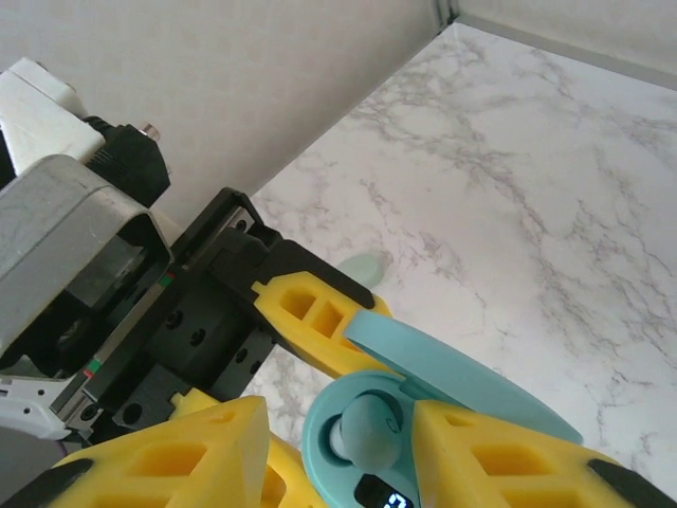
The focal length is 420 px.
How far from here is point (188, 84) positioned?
1.996 feet

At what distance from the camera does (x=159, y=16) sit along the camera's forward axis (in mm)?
536

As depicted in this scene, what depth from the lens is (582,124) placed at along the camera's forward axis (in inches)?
20.60

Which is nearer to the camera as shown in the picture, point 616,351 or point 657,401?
point 657,401

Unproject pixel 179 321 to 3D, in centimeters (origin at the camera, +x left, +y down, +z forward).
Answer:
(5.2, 2.1, 13.7)

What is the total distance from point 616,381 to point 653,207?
19.4 cm

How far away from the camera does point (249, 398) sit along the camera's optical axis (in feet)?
0.287

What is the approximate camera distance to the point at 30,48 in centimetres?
48.3

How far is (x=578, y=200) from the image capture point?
47.6 cm

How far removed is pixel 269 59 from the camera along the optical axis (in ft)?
2.151

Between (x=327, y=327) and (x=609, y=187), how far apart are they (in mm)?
474

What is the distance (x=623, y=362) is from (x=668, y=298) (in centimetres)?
7.7

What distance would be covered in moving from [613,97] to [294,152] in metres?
0.506

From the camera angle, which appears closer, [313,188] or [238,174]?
[313,188]

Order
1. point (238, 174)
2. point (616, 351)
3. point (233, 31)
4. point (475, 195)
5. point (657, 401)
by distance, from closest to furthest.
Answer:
1. point (657, 401)
2. point (616, 351)
3. point (475, 195)
4. point (233, 31)
5. point (238, 174)

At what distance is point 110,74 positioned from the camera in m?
0.543

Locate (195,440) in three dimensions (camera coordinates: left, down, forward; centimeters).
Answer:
(2.4, 3.1, 7.0)
